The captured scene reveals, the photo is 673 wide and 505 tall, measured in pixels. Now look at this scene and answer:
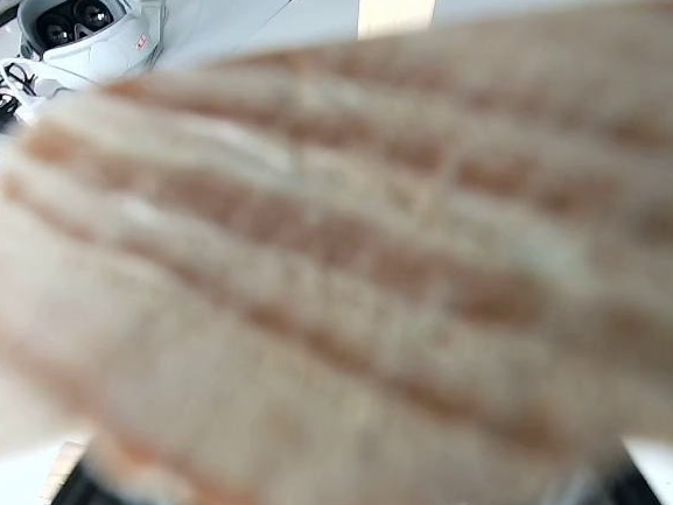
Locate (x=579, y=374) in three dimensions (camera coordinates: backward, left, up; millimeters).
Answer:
(-83, -59, -30)

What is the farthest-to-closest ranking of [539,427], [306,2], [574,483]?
[306,2]
[539,427]
[574,483]

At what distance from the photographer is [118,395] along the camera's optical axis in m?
0.089

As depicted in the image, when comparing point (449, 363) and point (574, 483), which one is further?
point (449, 363)

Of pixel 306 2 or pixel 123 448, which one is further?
pixel 306 2

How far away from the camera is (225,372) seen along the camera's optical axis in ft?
0.287

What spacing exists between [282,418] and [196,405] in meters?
0.021

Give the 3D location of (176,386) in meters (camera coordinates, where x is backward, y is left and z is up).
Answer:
(-0.086, 0.039, -0.033)

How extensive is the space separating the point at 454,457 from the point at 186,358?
2.72 inches

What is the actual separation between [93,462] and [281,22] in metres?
0.658

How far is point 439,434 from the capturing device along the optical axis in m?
0.069

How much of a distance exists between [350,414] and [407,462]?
15mm

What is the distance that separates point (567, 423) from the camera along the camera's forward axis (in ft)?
0.233

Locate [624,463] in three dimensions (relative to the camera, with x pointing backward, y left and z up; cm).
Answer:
(-4.7, -4.1, -3.0)

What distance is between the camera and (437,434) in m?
0.069

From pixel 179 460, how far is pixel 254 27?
665 mm

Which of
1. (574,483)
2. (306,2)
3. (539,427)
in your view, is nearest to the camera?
(574,483)

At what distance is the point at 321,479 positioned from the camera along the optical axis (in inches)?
2.53

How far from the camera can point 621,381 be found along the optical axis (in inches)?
3.34

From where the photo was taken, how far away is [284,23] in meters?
0.578

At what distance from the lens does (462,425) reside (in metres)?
0.070

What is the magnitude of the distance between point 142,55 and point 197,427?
25.85 inches

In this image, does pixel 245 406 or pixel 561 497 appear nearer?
pixel 561 497
